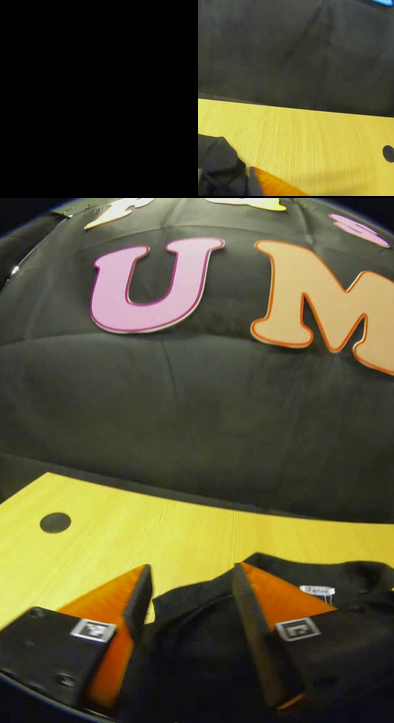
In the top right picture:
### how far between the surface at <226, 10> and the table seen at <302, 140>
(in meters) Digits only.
0.383

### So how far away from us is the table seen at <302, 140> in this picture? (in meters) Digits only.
0.285

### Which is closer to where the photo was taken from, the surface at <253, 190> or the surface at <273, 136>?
surface at <253, 190>

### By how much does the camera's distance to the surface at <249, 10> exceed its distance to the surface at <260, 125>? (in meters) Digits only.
0.049

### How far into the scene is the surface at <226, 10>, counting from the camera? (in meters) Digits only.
0.333

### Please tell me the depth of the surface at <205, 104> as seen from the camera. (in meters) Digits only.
0.321

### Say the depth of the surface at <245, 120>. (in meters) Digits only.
0.301

